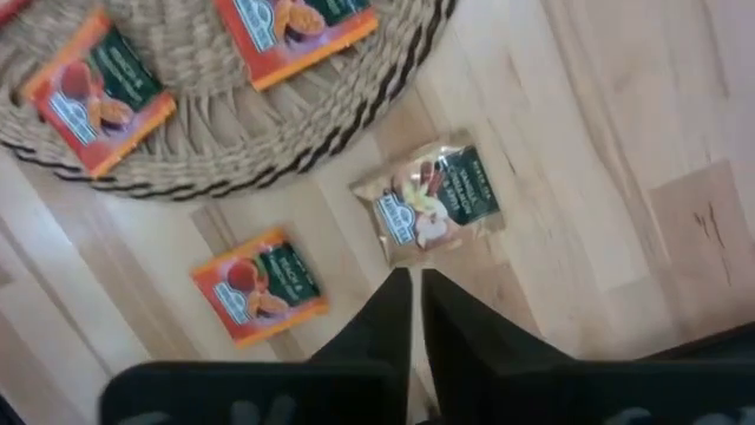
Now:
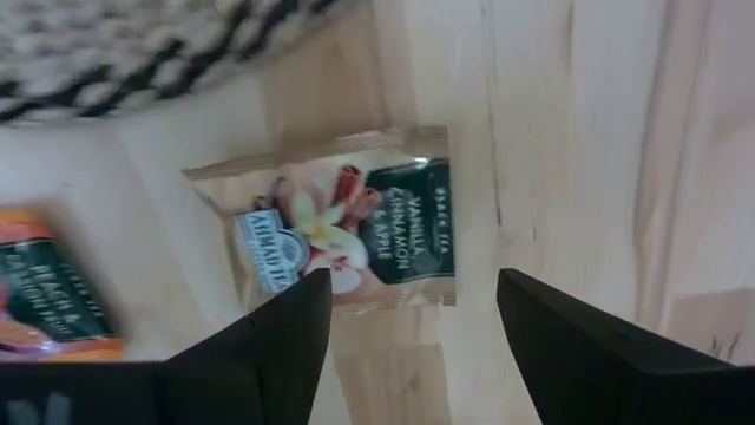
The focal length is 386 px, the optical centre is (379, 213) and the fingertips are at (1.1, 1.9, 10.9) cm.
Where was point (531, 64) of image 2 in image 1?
[499, 87]
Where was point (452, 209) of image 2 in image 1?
[485, 171]
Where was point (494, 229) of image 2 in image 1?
[513, 177]
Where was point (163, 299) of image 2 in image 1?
[340, 267]
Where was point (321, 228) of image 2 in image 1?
[418, 198]
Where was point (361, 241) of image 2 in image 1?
[441, 202]
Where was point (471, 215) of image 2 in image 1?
[496, 172]
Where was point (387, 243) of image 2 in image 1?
[455, 200]
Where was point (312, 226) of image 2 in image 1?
[413, 198]
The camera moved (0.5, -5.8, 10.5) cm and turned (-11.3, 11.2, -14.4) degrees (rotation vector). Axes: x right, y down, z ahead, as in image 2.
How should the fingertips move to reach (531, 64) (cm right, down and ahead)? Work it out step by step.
Match in image 1: (499, 87)
Lens distortion: small
With the camera's turn undone = (499, 87) rotated by (11.3, -11.2, 14.4) degrees = (464, 32)
Parallax in x = 464 - 531 = -67 px
Pixels from centre = 464 - 379 = 85 px
Depth = (focal length × move right - pixels from centre × move ahead) / parallax = (386 × 0.5 - 85 × 10.5) / (-67) = (193 - 892.5) / (-67) = -699.5 / (-67) = 10.4 cm
Right of the camera = (x - centre x) × depth / focal length = (531 - 379) × 10.4 / 386 = 4.1 cm
Down from the camera = (y - centre y) × depth / focal length = (64 - 213) × 10.4 / 386 = -4.0 cm
From the fingertips = (right, down, depth) - fingertips = (4.1, -4.0, 10.4) - (1.1, 1.9, 10.9) = (3.0, -5.9, -0.5) cm
Would the fingertips close on that exact spot? no
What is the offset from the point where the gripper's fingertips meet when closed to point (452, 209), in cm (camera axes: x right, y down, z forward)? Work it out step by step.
Match in image 1: (485, 171)
Lens distortion: small
With the camera's turn undone = (485, 171) rotated by (11.3, -11.2, 14.4) degrees = (426, 114)
Parallax in y = 114 - 209 = -95 px
Pixels from centre = 114 - 213 = -99 px
Depth = (focal length × move down - pixels from centre × move ahead) / parallax = (386 × (-5.8) - (-99) × 10.5) / (-95) = (-2238.8 - (-1039.5)) / (-95) = -1199.3 / (-95) = 12.6 cm
Right of the camera = (x - centre x) × depth / focal length = (452 - 379) × 12.6 / 386 = 2.4 cm
Down from the camera = (y - centre y) × depth / focal length = (209 - 213) × 12.6 / 386 = -0.1 cm
From the fingertips = (right, down, depth) - fingertips = (2.4, -0.1, 12.6) - (1.1, 1.9, 10.9) = (1.3, -2.0, 1.7) cm
Would the fingertips close on that exact spot? no
